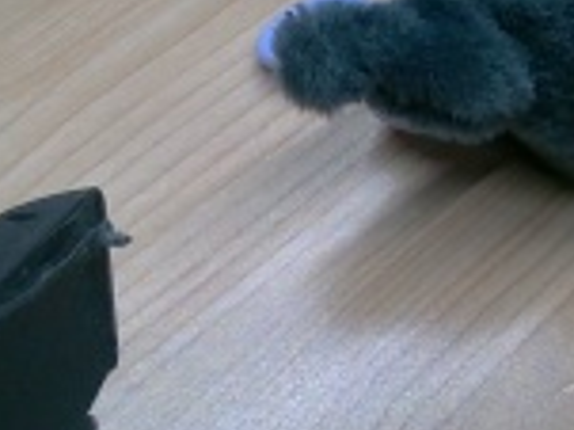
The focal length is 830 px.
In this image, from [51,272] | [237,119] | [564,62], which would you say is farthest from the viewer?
[237,119]

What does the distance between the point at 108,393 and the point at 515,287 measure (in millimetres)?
73

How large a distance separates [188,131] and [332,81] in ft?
0.19

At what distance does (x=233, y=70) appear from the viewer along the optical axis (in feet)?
0.62

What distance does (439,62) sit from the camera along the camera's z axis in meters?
0.13

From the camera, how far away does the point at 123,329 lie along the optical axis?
0.496 ft

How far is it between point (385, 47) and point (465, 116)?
0.02 m

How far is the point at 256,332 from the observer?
0.15m

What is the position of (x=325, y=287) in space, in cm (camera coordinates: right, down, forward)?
(0.7, 1.3, 15.0)

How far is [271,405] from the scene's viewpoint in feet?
0.45

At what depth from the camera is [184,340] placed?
148 millimetres

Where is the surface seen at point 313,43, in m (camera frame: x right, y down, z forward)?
(0.004, -0.026, 0.127)

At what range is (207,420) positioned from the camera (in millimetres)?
138

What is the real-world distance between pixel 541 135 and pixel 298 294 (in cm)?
5.1

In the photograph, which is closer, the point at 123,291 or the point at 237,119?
the point at 123,291

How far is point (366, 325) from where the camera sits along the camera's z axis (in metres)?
0.14

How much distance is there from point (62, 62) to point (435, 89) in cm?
10.5

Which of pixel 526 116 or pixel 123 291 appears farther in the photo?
pixel 123 291

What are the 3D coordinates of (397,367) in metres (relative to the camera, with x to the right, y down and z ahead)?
(0.019, 0.026, 0.139)

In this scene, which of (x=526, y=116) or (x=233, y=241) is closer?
(x=526, y=116)

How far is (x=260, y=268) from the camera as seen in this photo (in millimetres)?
155

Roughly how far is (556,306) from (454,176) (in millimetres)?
34

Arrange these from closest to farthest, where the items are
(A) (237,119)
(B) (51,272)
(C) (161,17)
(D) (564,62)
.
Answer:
(B) (51,272)
(D) (564,62)
(A) (237,119)
(C) (161,17)
